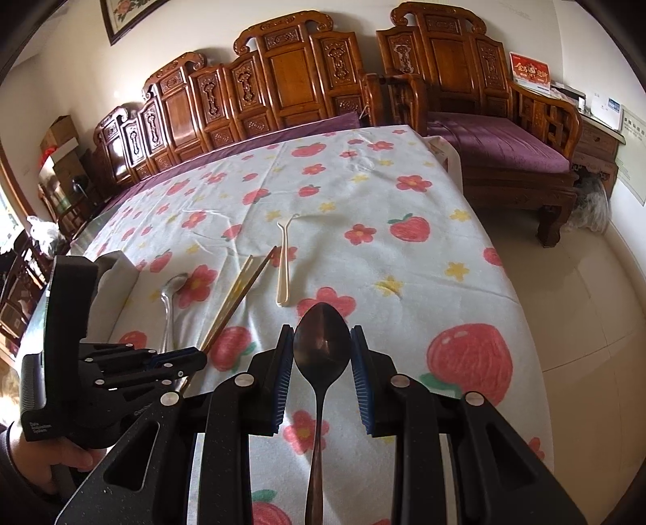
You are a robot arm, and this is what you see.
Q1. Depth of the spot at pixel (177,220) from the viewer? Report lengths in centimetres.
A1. about 43.4 cm

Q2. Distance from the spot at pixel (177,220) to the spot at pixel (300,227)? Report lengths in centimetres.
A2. about 29.1 cm

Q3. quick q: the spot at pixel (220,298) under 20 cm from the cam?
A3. no

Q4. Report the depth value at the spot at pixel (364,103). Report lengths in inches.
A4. about 38.2 in

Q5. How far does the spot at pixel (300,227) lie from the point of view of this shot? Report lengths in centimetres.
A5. about 31.9 cm

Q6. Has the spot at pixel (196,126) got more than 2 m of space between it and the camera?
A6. no

